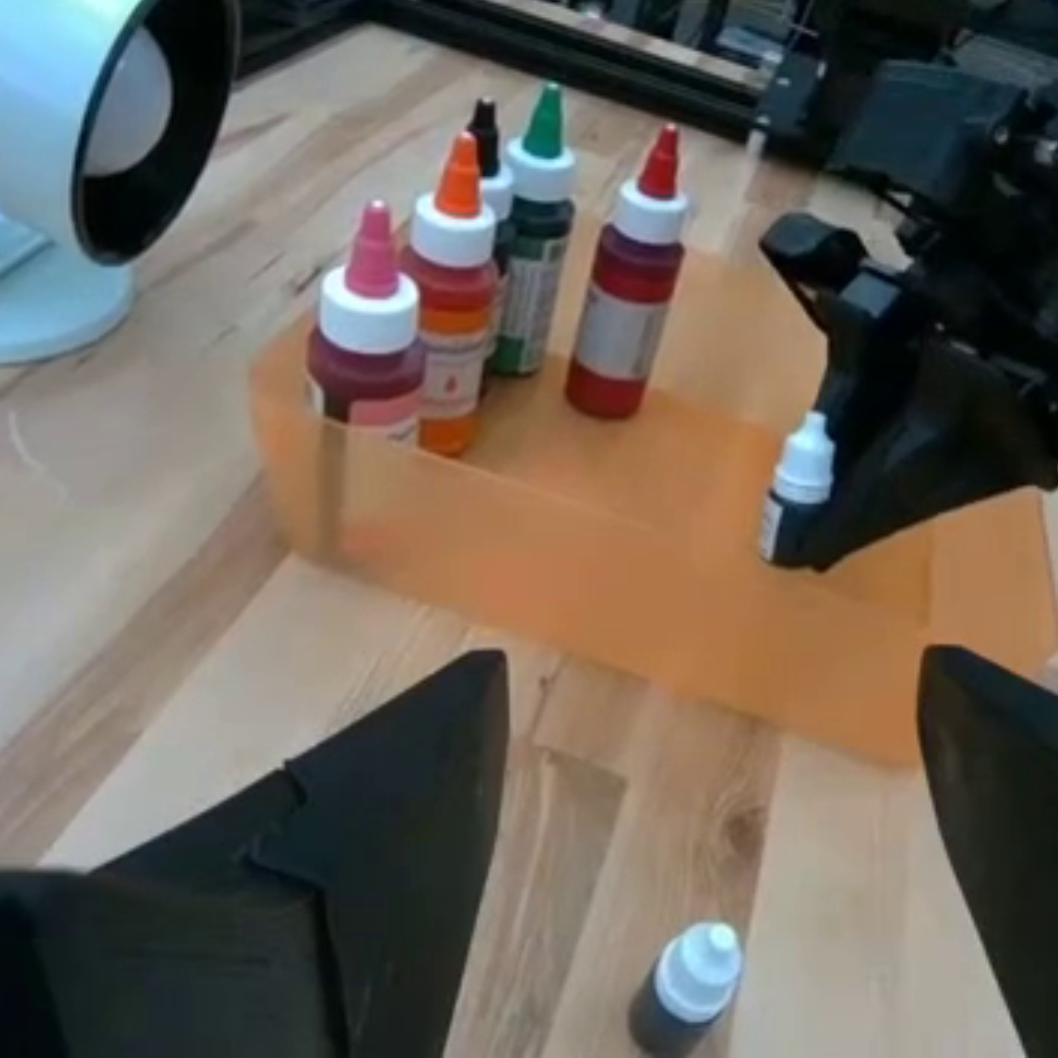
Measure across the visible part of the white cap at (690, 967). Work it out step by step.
True span ≈ 1.8 cm
Edge pixels: (659, 957), (736, 983)
Span in the image = √((736 − 659)² + (983 − 957)²) = 81 px
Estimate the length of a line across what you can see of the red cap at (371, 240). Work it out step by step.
True span ≈ 2.5 cm
Edge pixels: (371, 202), (371, 295)
Span in the image = 295 − 202 = 93 px
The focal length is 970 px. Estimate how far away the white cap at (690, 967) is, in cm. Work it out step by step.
Depth = focal length × true span ÷ span in the image = 970 × 1.8 ÷ 81 = 21.6 cm
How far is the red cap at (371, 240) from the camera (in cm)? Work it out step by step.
Depth = focal length × true span ÷ span in the image = 970 × 2.5 ÷ 93 = 26.1 cm
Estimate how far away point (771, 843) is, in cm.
28.5
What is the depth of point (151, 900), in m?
0.043
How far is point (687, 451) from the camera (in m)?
0.418
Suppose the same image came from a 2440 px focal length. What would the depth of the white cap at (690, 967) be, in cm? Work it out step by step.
Depth = focal length × true span ÷ span in the image = 2440 × 1.8 ÷ 81 = 54.2 cm
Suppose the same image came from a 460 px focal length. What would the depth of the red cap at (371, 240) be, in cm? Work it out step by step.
Depth = focal length × true span ÷ span in the image = 460 × 2.5 ÷ 93 = 12.4 cm
